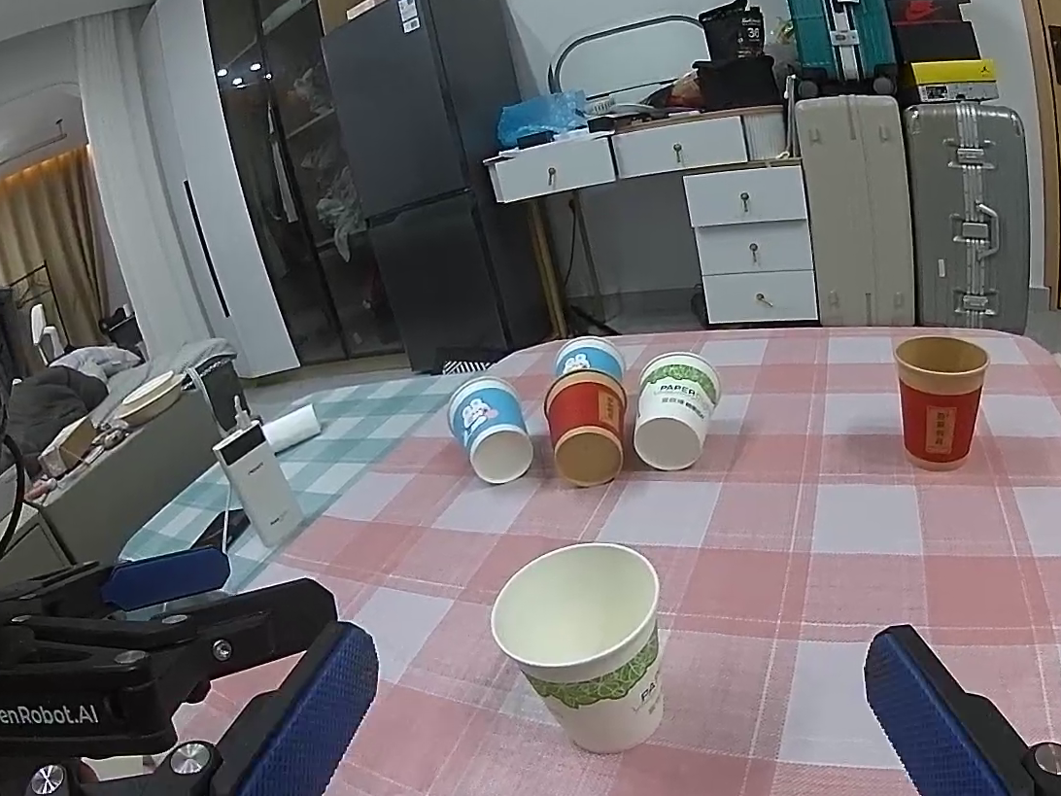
After a horizontal flip of the picture, which one should I tell a viewer is the leftmost, the white green-leaf cup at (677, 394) or the dark refrigerator?
[1] the white green-leaf cup
[2] the dark refrigerator
-> 1
From the camera's view, would pushing the white green-leaf cup on its right side make it slide toward the dark refrigerator?
[1] no
[2] yes
-> 2
Someone ordered these by distance from the lens, farthest first: the white green-leaf cup, then the dark refrigerator. Is that correct or wrong?
[1] wrong
[2] correct
-> 1
Scanning this photo from top to bottom, which of the dark refrigerator or the white green-leaf cup do you reach last?
[1] the dark refrigerator
[2] the white green-leaf cup
-> 2
If a ripple spread out evenly in all directions from the camera, which object would it pass second, the white green-leaf cup or the dark refrigerator?
[1] the dark refrigerator
[2] the white green-leaf cup
-> 1
If y coordinates were measured upward from the bottom edge of the photo, which of the dark refrigerator or the white green-leaf cup would have the smaller y?
[1] the dark refrigerator
[2] the white green-leaf cup
-> 2
